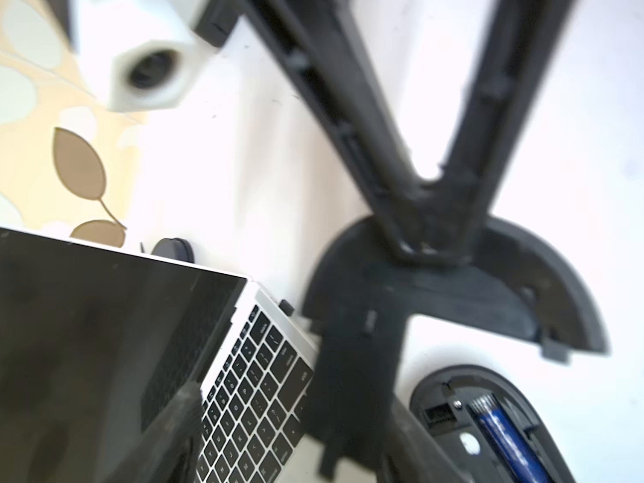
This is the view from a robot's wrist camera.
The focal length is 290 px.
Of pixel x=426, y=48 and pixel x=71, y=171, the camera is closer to pixel x=426, y=48.
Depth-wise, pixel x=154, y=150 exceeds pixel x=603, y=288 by 30.6 cm.
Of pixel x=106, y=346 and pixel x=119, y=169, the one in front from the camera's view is pixel x=106, y=346.
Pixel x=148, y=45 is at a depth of 7.9 cm.
